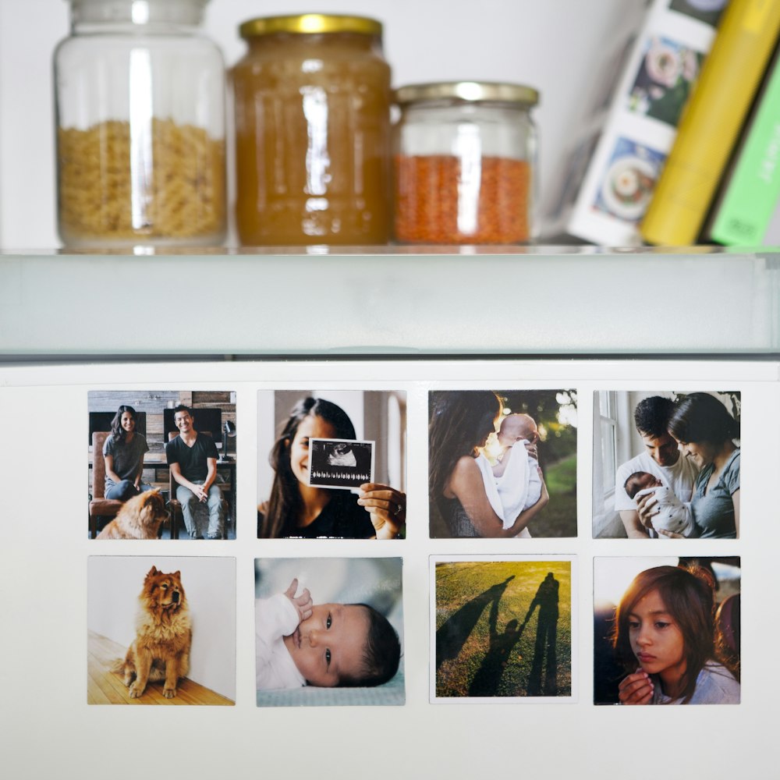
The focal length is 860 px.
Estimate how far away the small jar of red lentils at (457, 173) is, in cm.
68.4
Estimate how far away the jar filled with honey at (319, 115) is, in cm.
69.0
